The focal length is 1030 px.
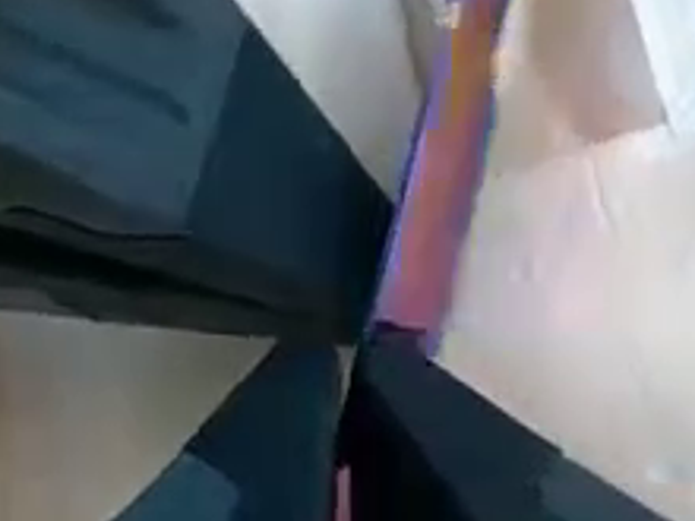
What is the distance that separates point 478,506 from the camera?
0.224ft

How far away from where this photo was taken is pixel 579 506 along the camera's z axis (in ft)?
0.227

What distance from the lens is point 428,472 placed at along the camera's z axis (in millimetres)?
75

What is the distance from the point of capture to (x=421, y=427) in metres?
0.081

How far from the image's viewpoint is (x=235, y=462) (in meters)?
0.073

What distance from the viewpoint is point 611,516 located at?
69 millimetres
